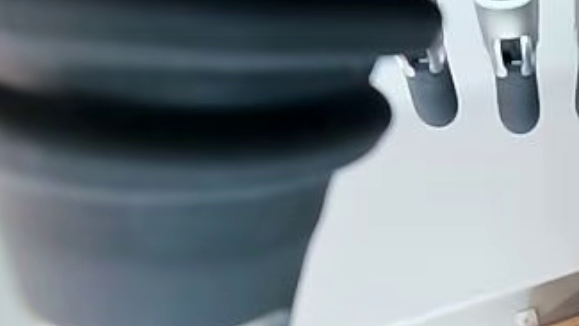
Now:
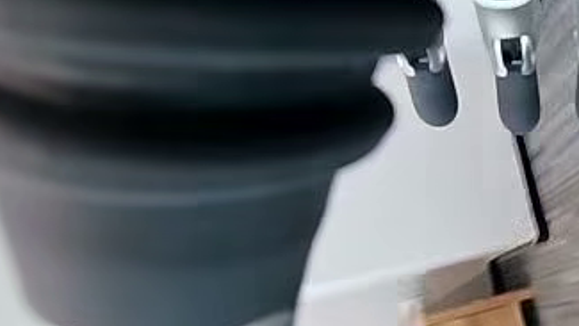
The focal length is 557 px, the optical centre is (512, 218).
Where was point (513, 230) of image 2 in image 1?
out of view
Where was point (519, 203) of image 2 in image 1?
out of view
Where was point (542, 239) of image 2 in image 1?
out of view
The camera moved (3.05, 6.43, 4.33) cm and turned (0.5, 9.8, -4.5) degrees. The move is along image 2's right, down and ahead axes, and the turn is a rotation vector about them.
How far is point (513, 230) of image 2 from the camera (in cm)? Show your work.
Same point in image 1: out of view, so can't triangulate
Depth: about 168.1 cm
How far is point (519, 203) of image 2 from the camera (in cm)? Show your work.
Same point in image 1: out of view, so can't triangulate
Depth: about 170.1 cm
